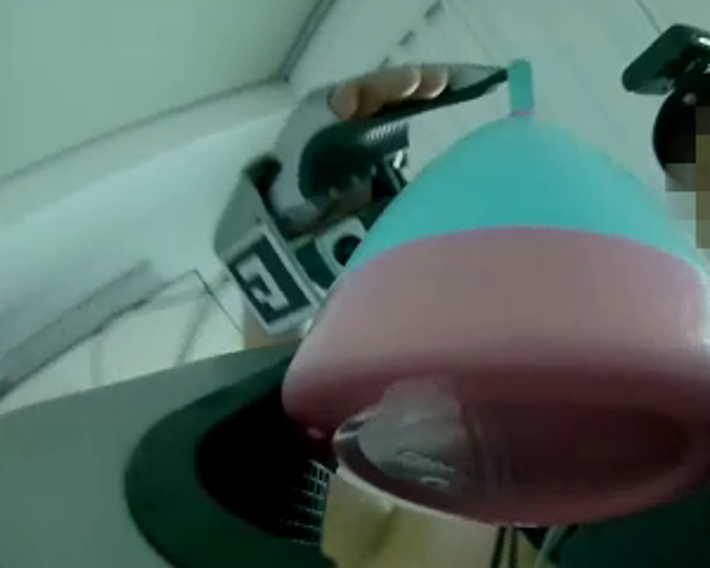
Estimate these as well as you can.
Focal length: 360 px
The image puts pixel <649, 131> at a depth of 1.11 m.
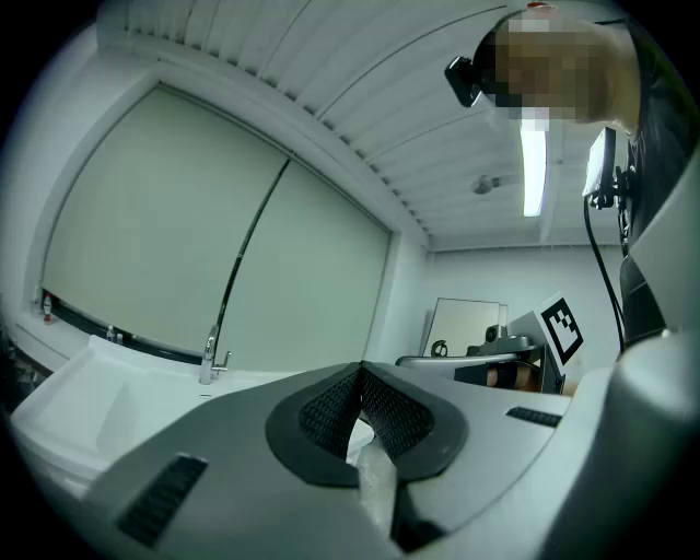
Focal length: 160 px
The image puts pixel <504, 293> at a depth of 1.99 m.
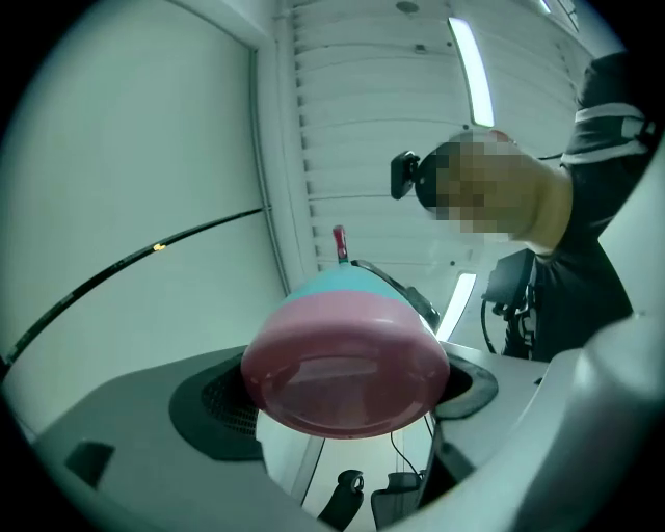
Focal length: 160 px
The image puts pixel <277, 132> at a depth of 1.15 m.
